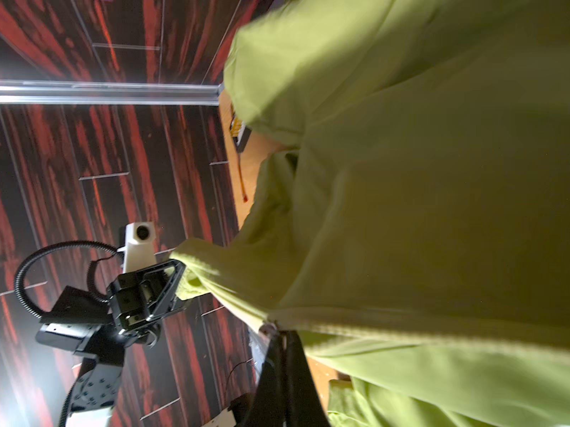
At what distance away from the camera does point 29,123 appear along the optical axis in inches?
22.00

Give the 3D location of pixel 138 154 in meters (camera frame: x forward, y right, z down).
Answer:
(0.672, -0.418, -0.158)

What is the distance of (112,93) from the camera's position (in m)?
0.617

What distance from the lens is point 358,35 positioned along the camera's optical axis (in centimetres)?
20.5

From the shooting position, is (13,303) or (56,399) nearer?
(13,303)

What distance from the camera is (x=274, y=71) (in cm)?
31.2

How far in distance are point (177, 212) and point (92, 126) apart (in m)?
0.298

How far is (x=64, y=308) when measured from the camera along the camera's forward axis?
1.050ft

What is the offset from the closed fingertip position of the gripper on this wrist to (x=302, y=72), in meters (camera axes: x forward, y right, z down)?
(0.184, 0.023, -0.206)

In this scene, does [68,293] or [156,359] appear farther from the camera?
[156,359]

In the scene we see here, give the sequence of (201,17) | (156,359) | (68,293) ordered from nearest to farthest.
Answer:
(68,293) → (201,17) → (156,359)

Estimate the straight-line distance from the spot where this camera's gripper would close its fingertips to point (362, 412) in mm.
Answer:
303

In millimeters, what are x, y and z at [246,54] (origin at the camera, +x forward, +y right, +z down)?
(317, -51, -200)

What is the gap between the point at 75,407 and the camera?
338 mm

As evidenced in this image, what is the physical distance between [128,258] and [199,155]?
1.534 feet

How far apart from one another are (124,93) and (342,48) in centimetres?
64.9

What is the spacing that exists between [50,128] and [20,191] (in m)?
0.157

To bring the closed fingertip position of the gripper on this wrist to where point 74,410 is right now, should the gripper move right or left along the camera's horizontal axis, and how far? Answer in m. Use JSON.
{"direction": "left", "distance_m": 0.299}

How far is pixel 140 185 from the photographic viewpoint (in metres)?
0.681

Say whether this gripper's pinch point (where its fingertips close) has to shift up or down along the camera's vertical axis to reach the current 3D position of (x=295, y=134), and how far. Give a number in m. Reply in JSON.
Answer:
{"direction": "up", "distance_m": 0.158}

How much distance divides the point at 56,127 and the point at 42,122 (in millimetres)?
24

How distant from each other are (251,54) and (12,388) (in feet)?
2.969

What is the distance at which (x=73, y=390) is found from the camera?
33.9 centimetres

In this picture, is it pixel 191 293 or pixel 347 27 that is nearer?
pixel 347 27

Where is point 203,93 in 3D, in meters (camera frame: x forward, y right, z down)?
(0.718, -0.248, -0.343)

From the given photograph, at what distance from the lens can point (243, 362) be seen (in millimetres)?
885

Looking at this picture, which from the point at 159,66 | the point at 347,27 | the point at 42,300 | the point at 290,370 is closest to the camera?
the point at 290,370
